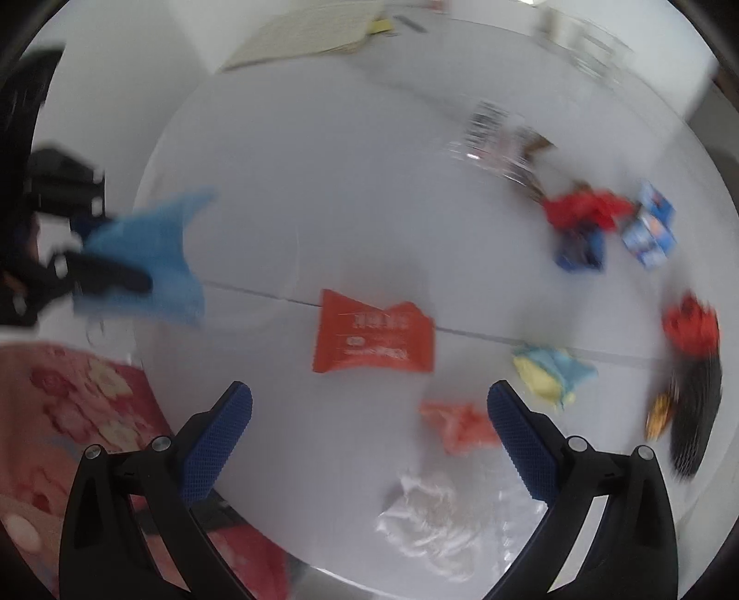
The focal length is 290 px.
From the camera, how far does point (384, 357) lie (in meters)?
0.180

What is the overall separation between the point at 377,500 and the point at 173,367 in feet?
0.695

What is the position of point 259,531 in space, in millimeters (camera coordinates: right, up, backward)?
(-92, -191, -170)

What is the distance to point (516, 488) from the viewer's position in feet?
0.520

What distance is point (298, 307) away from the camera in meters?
0.216

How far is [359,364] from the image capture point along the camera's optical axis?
0.191m

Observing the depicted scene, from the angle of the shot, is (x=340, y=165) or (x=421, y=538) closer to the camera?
(x=421, y=538)

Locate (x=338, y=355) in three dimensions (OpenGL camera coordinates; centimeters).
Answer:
(-2.1, -3.5, -19.1)

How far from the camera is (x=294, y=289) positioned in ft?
0.724

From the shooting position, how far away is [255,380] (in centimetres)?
20.5

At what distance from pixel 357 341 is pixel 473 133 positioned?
198mm

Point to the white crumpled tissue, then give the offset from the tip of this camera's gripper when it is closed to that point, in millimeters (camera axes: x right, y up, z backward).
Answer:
(429, 521), offset (35, -92, 0)

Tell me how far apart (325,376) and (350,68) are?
1.349ft

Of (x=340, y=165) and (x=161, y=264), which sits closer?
(x=161, y=264)

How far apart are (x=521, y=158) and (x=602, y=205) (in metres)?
0.080

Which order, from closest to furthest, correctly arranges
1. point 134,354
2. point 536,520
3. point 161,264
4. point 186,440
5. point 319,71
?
point 186,440 → point 161,264 → point 536,520 → point 134,354 → point 319,71

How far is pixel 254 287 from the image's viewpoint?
0.742 ft

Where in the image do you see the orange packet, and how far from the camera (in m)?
(374, 339), 0.185 m

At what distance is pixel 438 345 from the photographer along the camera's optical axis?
0.196 meters
